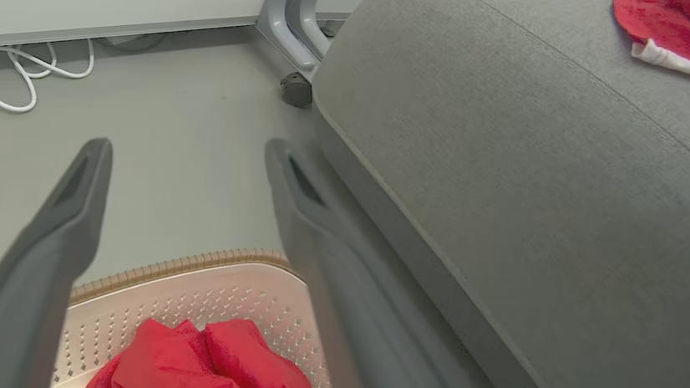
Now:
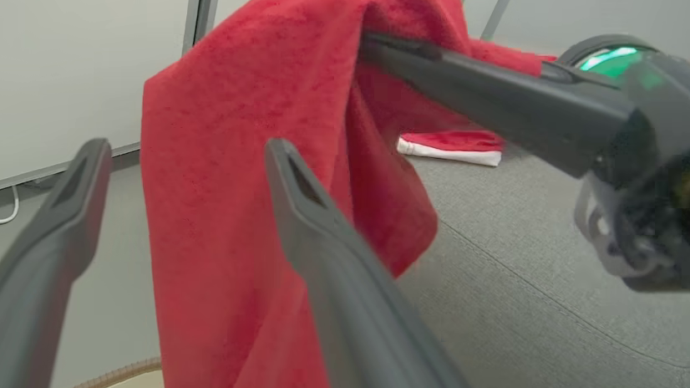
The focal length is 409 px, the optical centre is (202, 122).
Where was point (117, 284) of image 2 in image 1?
[194, 165]
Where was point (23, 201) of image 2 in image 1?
[98, 60]
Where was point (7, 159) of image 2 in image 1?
[89, 4]
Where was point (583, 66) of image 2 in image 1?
out of view
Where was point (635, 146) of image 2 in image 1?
out of view
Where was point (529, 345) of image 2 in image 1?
out of view
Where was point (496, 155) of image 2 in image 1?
out of view
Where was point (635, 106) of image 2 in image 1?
out of view
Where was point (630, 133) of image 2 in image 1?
out of view
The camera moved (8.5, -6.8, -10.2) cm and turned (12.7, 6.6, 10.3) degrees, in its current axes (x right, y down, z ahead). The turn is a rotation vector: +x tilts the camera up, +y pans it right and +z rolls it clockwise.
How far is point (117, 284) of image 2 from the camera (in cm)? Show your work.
Same point in image 1: (194, 165)
Lens distortion: small
Corrected for the turn = (194, 165) rotated by (-12.7, -6.6, -10.3) degrees = (162, 266)
Parallax in x = 162 - 117 = 45 px
Pixels from centre = 162 - 202 = -40 px
Depth = (focal length * move right - pixels from centre * move ahead) / parallax = (409 * 8.5 - (-40) * (-10.2)) / 45 = (3476.5 - 408) / 45 = 3068.5 / 45 = 68.2 cm
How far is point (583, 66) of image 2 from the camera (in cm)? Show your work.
Same point in image 1: out of view, so can't triangulate
Depth by eye ~ 15.6 cm
